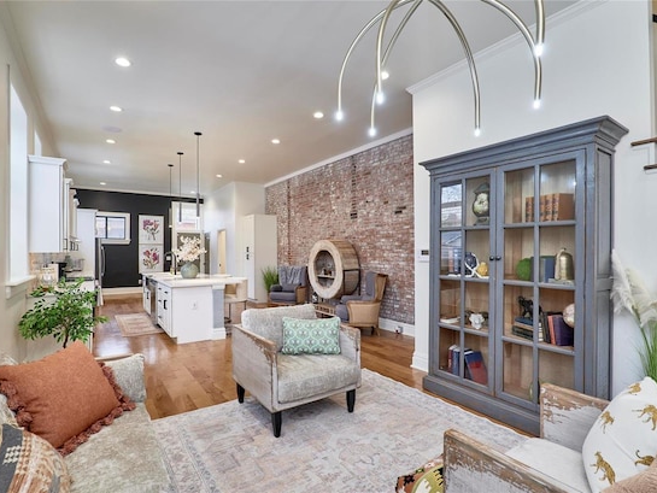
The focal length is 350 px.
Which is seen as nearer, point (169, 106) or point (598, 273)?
point (598, 273)

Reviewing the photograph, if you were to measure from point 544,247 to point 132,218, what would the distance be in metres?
10.6

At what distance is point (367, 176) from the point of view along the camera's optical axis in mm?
6067

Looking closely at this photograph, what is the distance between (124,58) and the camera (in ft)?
10.6

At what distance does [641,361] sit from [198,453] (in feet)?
9.71

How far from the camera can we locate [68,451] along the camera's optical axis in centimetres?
143

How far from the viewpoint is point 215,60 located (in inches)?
130

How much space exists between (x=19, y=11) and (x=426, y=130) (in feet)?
12.1

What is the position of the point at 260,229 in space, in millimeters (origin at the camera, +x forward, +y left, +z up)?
(8428, 1674, 414)

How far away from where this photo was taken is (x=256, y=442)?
2.33 metres

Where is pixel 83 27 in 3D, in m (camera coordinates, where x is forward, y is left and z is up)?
(2.76, 2.02, 1.81)

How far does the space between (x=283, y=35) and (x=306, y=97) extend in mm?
1172

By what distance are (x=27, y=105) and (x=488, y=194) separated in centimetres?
470

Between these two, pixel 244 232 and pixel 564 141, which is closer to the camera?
pixel 564 141

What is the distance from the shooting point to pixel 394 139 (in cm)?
550

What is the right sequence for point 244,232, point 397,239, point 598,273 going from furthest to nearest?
point 244,232 > point 397,239 > point 598,273

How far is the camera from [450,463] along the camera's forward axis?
4.17 ft

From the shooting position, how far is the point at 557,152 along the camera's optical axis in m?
2.48

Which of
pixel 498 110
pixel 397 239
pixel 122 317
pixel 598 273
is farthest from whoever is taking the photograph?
pixel 122 317

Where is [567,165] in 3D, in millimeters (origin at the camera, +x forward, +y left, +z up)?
(2506, -1665, 565)

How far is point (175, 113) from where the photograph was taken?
456cm

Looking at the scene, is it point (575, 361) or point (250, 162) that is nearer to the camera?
point (575, 361)

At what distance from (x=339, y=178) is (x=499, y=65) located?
380 centimetres
